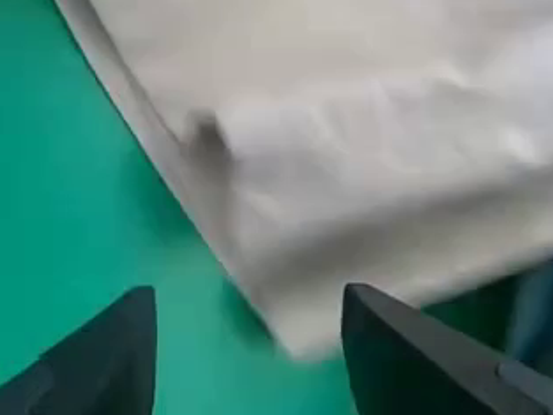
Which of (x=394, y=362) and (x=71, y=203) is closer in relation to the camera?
(x=394, y=362)

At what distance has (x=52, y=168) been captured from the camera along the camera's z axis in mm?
208

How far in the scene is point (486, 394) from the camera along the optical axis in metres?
0.070

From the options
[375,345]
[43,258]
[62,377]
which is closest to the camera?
[62,377]

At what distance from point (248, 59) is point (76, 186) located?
0.286 ft

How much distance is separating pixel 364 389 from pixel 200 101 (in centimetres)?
15.7

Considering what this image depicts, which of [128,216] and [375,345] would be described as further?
[128,216]

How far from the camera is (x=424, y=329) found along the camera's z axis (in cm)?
8.9

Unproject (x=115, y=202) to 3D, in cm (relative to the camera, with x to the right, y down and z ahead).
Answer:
(-6.3, -0.2, 21.9)

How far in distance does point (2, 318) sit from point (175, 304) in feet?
0.220

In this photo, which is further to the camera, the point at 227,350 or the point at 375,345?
the point at 227,350

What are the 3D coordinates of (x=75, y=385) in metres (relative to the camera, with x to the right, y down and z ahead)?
(-0.024, 0.021, 0.064)

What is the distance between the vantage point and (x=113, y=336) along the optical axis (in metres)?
0.080

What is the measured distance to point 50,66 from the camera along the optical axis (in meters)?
0.207

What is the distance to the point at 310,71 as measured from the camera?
247 mm

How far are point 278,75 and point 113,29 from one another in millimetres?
69

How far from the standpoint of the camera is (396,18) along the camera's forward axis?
26.6cm

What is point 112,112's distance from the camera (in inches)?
8.58

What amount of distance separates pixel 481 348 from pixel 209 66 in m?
0.177

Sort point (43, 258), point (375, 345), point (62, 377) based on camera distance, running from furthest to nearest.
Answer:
1. point (43, 258)
2. point (375, 345)
3. point (62, 377)

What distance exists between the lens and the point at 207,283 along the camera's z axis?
23.5 centimetres

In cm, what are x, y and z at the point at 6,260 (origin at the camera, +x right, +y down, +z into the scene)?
(-10.0, 1.9, 20.0)

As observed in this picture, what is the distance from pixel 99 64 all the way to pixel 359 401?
0.165 metres
